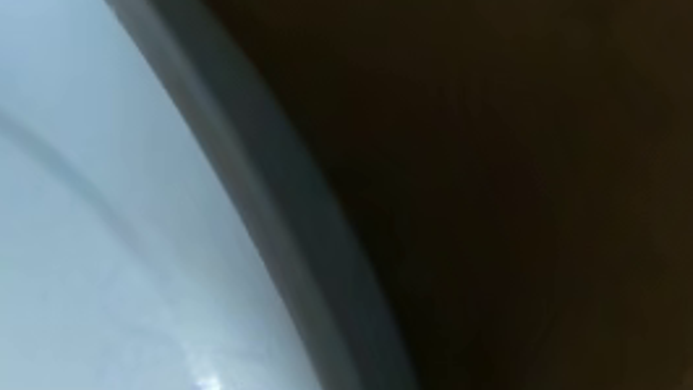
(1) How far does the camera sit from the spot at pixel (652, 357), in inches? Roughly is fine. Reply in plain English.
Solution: The spot at pixel (652, 357) is at a depth of 4 in.
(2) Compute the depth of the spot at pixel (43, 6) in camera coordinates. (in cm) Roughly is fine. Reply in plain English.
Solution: Relative to the camera, the spot at pixel (43, 6) sits at a depth of 11 cm.
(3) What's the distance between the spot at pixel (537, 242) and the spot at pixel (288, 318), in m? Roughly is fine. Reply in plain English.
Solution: The real-world distance between the spot at pixel (537, 242) and the spot at pixel (288, 318) is approximately 0.03 m.
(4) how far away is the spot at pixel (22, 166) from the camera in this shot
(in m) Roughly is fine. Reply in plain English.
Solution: The spot at pixel (22, 166) lies at roughly 0.11 m from the camera.
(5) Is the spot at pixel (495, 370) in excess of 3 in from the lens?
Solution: Yes.
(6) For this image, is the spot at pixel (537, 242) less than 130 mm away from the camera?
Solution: Yes.
